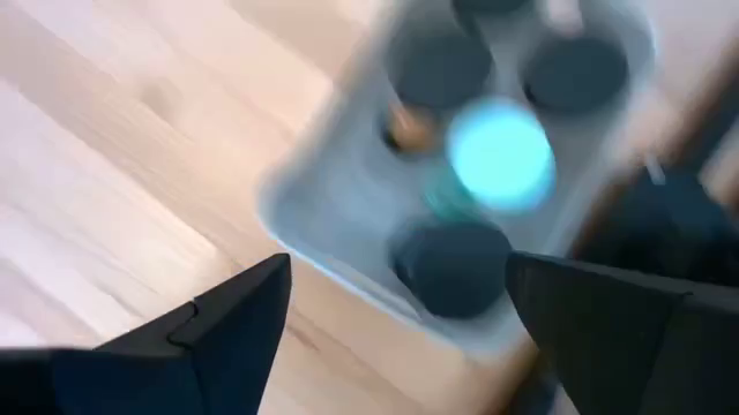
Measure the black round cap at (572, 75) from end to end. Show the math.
Real size ≈ 4.7 cm
Opposite edges: (524, 75), (627, 75)
Size in pixels = 627 − 524 = 103 px
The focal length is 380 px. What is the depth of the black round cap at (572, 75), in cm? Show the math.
Distance from the camera = focal length × real size / size in pixels = 380 × 4.7 / 103 = 17.3 cm
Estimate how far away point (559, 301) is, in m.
0.082
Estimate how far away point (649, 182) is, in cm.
24.3
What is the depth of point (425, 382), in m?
0.255
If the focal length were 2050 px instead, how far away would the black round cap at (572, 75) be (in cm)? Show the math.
Distance from the camera = focal length × real size / size in pixels = 2050 × 4.7 / 103 = 93.5 cm
